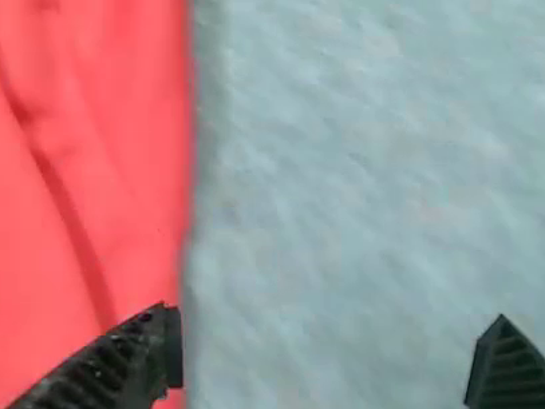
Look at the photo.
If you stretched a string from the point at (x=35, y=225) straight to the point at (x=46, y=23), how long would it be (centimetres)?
8.3
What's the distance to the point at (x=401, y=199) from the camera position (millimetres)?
261
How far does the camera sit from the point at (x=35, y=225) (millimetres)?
231
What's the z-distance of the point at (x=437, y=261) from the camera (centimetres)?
26.4
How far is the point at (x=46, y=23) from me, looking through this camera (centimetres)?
24.1
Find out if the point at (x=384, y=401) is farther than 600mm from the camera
No
